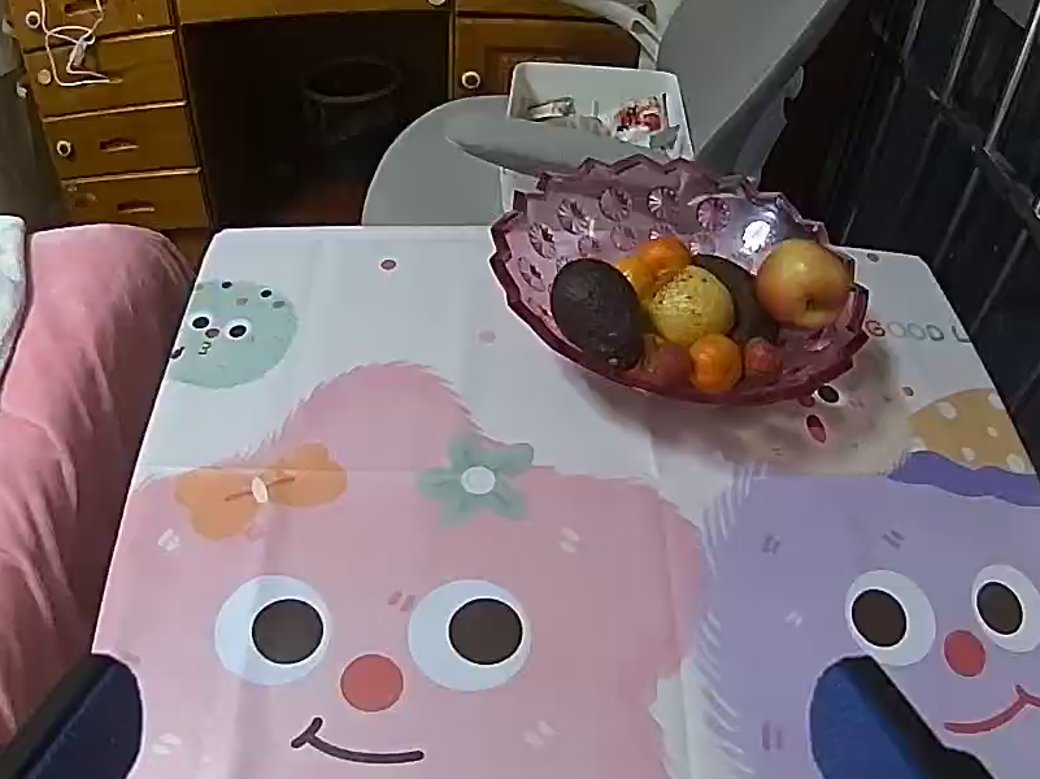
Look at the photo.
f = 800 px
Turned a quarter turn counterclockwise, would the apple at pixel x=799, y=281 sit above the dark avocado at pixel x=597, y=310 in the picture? Yes
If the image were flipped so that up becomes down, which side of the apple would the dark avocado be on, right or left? Left
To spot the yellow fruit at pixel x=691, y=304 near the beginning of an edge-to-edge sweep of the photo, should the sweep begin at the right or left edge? Right
